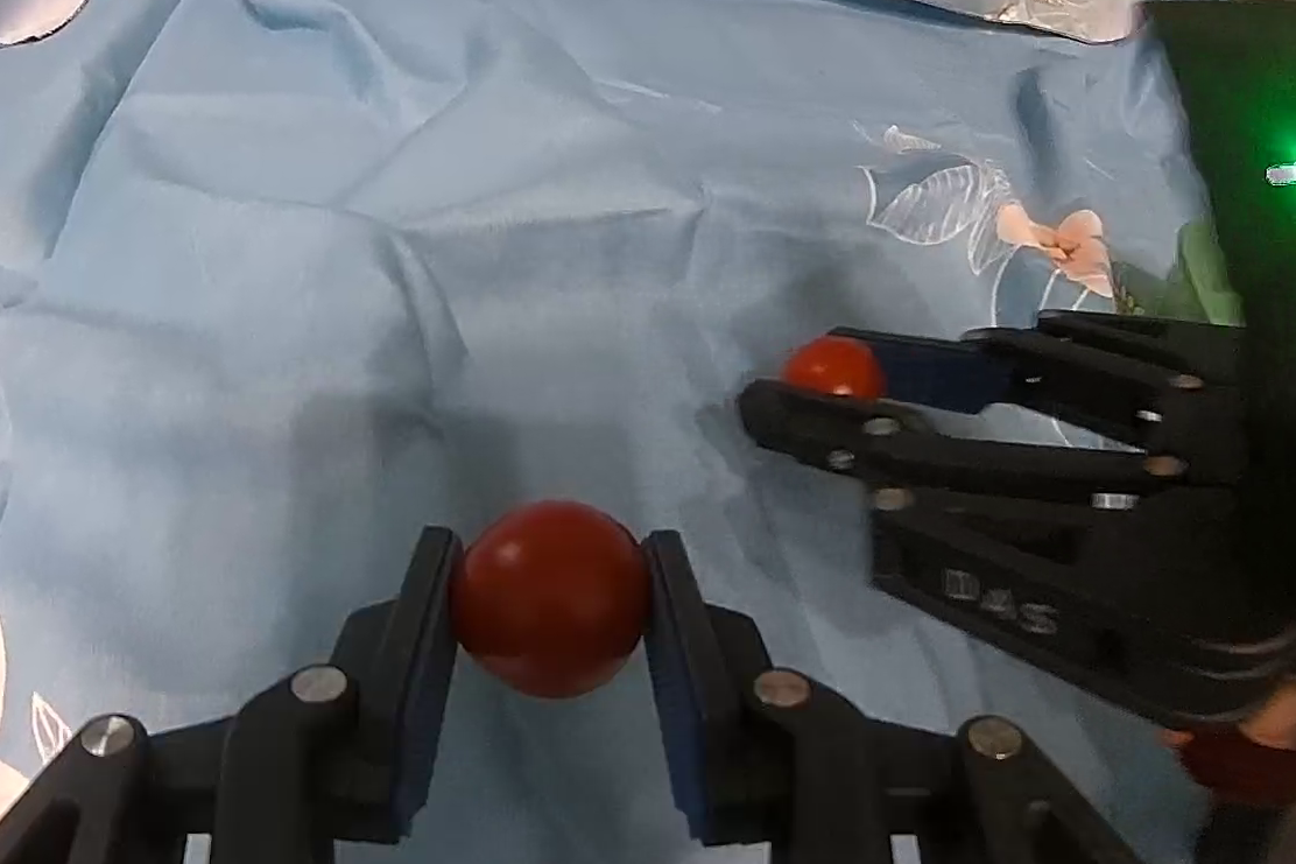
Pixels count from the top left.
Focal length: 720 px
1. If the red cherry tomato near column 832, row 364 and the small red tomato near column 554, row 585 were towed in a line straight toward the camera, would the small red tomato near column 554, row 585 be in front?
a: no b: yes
b
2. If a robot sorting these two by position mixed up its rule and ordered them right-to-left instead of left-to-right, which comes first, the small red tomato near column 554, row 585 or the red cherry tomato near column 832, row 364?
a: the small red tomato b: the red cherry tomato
b
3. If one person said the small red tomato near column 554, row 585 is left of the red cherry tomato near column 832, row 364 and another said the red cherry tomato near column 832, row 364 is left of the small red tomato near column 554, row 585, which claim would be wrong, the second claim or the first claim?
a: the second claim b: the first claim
a
